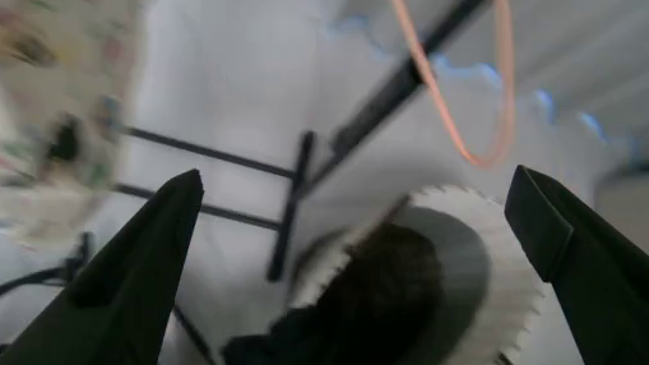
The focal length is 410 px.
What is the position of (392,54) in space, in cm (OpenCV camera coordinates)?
(19.7, -37.4, 121.5)

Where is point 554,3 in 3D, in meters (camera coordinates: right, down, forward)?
(0.567, -0.443, 1.018)

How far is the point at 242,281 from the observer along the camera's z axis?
1.00 metres

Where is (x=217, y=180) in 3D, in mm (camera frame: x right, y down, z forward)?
(-267, -4, 1026)

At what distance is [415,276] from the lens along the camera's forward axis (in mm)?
1029

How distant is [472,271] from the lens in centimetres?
87.8

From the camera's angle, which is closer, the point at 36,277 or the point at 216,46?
the point at 36,277

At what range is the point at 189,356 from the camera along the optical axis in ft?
3.08

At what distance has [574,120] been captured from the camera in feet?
4.40

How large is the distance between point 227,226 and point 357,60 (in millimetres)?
587

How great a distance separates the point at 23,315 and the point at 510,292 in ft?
3.32

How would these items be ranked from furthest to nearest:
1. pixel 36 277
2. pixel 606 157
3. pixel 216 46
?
pixel 606 157 > pixel 216 46 > pixel 36 277

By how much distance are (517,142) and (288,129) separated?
2.341ft

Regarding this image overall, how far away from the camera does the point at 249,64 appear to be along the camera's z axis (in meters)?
1.10

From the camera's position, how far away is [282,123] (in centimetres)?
109.5

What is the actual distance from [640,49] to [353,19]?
0.75 m

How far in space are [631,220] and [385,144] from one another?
2.463ft

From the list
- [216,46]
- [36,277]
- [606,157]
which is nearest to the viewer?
[36,277]

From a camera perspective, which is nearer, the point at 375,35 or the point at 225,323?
the point at 225,323

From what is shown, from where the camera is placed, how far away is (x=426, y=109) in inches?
47.64

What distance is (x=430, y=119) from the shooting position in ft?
3.95

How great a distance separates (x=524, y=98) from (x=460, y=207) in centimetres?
72.7
